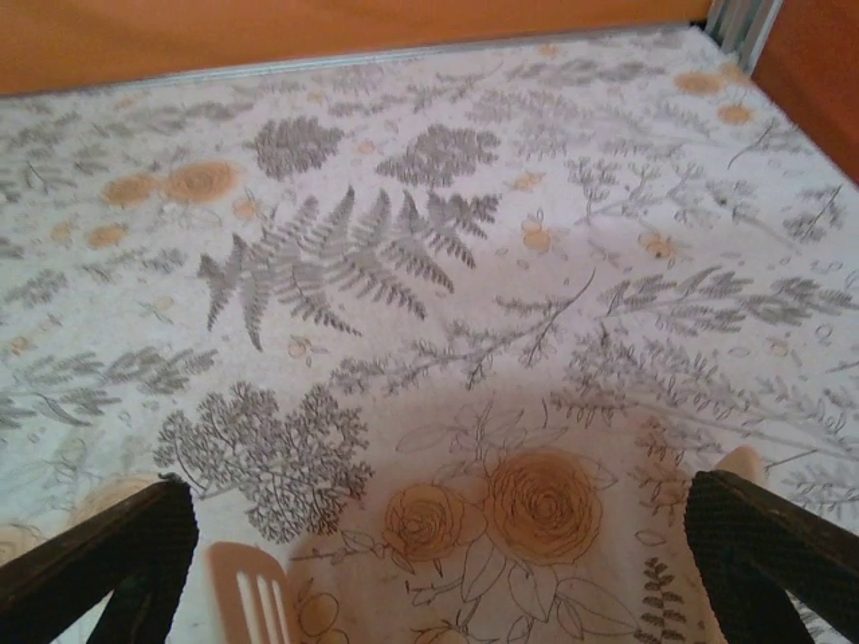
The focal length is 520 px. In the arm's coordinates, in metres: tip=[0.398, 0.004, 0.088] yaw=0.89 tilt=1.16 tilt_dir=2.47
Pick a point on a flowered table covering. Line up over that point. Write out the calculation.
Flowered table covering: pixel (436, 314)
Going straight down, the gripper lands at: (449, 602)
Error right in the image ≈ -0.003 m
Error up in the image ≈ 0.113 m
Image right, in the arm's axes = (cos(yaw), sin(yaw)) = (cos(0.89), sin(0.89)) = (0.629, 0.777)
Image up, in the arm's axes = (-sin(yaw), cos(yaw)) = (-0.777, 0.629)
Move = error right · image right + error up · image up = -0.003 · (0.629, 0.777) + 0.113 · (-0.777, 0.629) = (-0.090, 0.069) m
New position = tip + move = (0.398, 0.004) + (-0.090, 0.069) = (0.308, 0.073) m
Distance to move = √((-0.090)² + 0.069²) = 0.113 m
Lined up before moving (within 0.02 m)? 0.113 ≥ 0.02, so no
